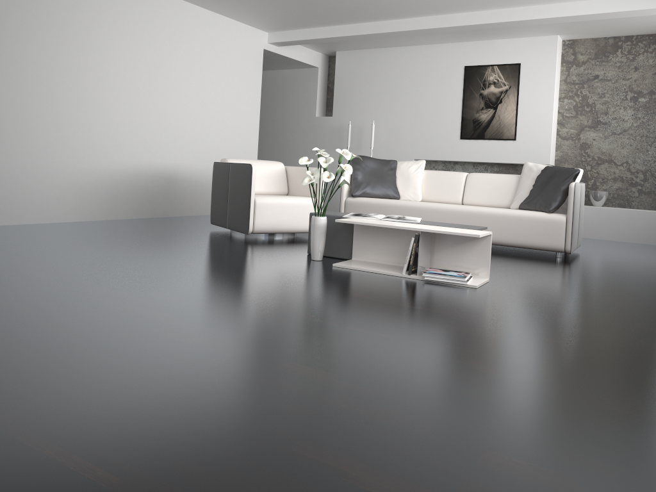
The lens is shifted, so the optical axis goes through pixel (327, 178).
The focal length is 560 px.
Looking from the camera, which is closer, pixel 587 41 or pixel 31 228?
pixel 31 228

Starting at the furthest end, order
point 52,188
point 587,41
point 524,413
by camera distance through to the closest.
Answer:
point 587,41, point 52,188, point 524,413

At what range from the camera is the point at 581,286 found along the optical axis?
3.58m

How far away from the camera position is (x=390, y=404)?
1.57 m

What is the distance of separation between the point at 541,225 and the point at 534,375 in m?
3.21

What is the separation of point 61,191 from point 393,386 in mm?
4582

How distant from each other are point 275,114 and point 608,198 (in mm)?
5153

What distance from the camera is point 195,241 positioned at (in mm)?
4574

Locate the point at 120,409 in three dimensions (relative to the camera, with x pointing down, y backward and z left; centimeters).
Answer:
(59, -144, 53)

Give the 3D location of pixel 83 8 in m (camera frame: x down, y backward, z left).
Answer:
(-1.64, -5.44, 2.36)

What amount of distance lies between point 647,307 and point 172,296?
2.49 metres

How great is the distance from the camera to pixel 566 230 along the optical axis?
188 inches

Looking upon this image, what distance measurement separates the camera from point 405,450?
1314mm

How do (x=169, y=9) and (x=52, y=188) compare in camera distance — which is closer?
(x=52, y=188)

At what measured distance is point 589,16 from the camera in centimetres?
576

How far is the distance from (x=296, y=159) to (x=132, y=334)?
7156 mm

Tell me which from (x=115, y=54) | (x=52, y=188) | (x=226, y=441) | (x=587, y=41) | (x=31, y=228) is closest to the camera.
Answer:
(x=226, y=441)

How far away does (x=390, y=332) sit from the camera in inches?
90.1

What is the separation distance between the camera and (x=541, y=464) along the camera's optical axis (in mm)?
1285

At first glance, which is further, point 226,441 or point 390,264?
point 390,264

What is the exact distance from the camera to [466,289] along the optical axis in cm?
324

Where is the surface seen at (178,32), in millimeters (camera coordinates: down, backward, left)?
(-1672, -6462, 1714)

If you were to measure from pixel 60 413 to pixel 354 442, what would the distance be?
2.40 feet
